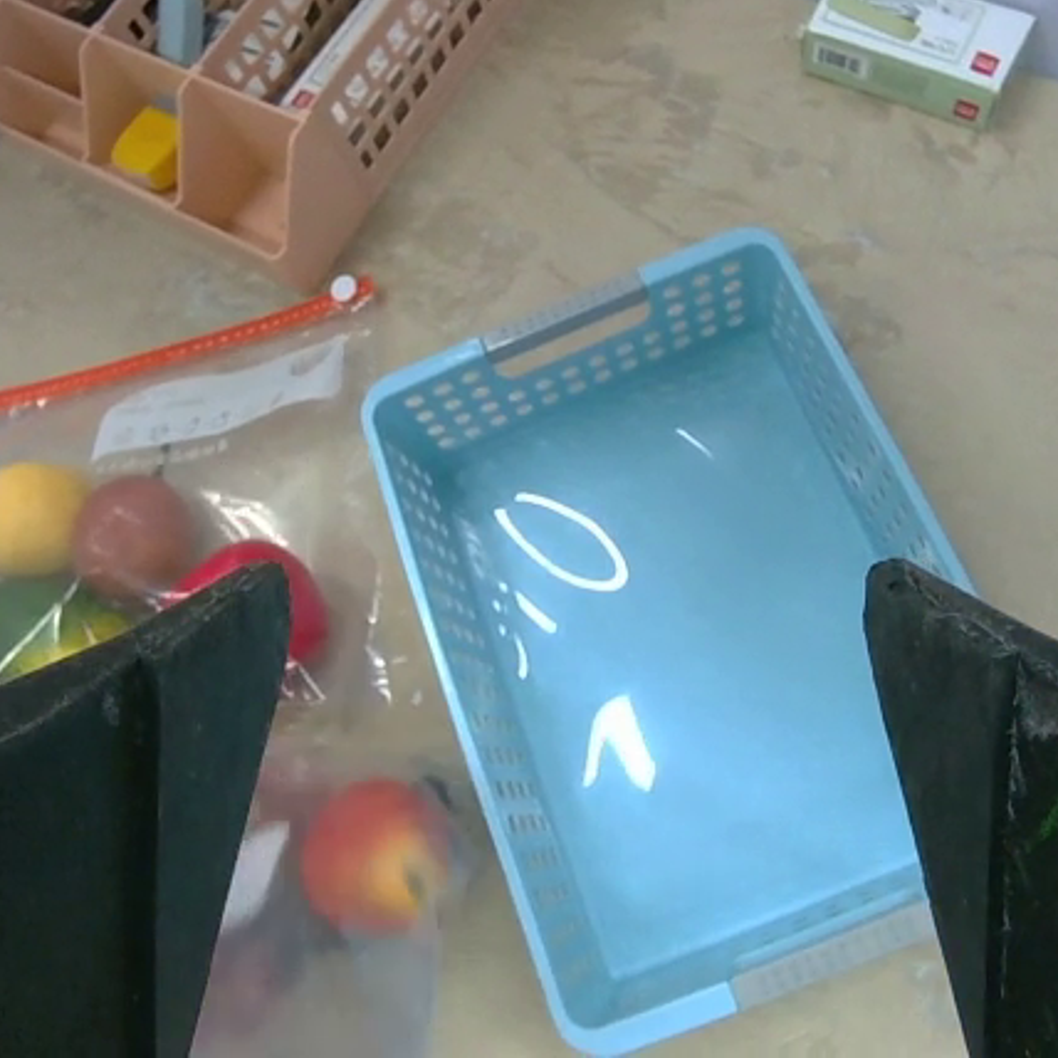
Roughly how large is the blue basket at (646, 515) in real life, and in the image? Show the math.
True size: about 29.6 cm
Edge pixels: (586, 296), (822, 978)
Size in the image = sqrt((822 - 586)^2 + (978 - 296)^2) = 722 px
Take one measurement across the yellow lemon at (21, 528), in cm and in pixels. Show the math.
True size: about 6.1 cm
Edge pixels: (7, 577), (40, 463)
Size in the image = sqrt((40 - 7)^2 + (577 - 463)^2) = 119 px
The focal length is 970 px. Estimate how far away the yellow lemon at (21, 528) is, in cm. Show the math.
Depth = focal length * true size / size in the image = 970 * 6.1 / 119 = 49.7 cm
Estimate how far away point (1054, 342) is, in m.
0.493
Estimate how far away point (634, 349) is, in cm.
49.3
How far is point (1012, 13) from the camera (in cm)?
52.3
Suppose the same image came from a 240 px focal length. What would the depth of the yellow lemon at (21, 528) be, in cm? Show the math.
Depth = focal length * true size / size in the image = 240 * 6.1 / 119 = 12.3 cm
